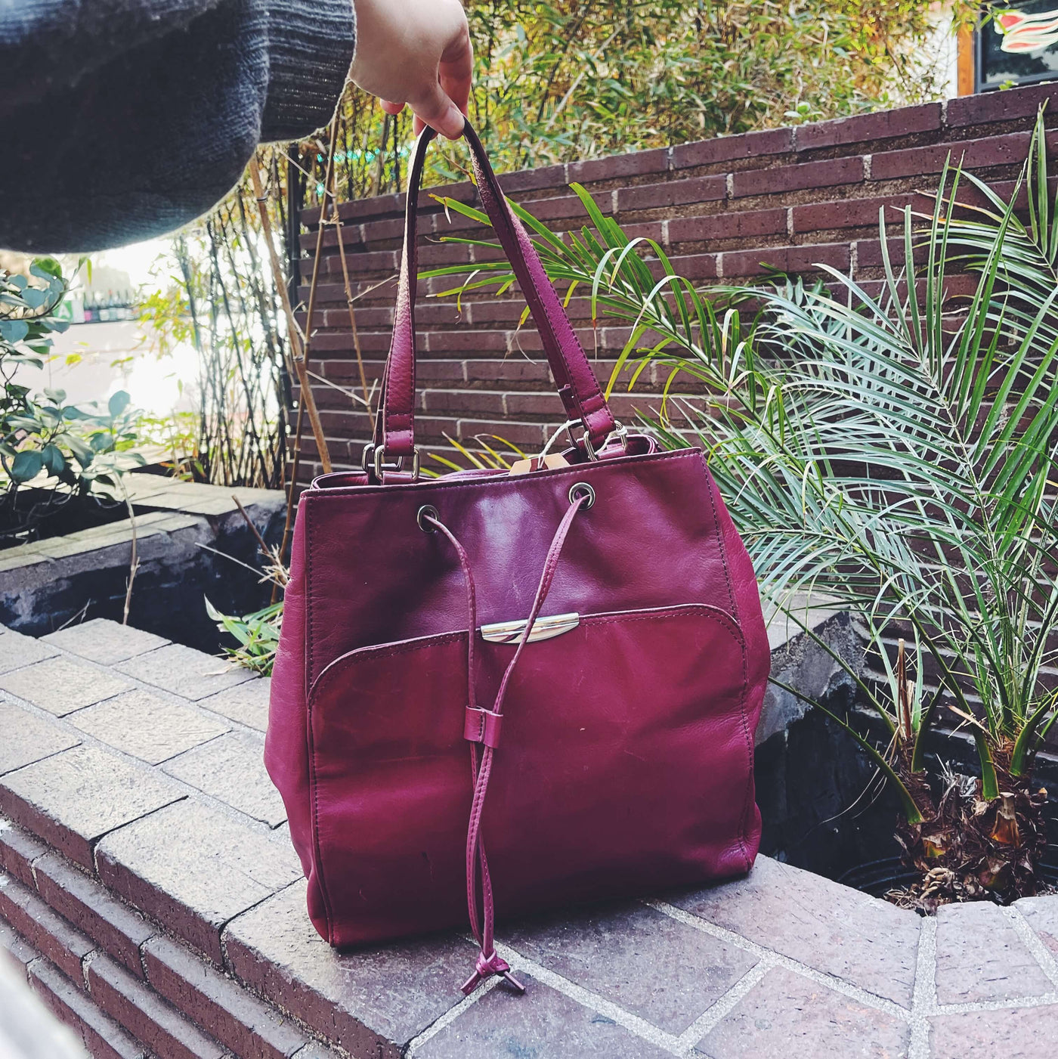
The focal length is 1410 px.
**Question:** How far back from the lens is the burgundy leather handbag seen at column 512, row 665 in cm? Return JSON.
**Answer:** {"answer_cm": 85.5}

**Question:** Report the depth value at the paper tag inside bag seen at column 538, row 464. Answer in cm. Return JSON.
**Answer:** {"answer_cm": 97.6}

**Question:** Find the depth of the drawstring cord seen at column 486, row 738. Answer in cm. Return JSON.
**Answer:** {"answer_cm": 85.6}

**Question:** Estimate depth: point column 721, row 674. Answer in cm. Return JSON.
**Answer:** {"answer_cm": 91.6}

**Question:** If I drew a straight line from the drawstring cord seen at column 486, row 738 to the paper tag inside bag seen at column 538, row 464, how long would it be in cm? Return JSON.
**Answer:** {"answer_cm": 21.2}

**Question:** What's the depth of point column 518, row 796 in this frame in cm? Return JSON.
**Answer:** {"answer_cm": 87.4}

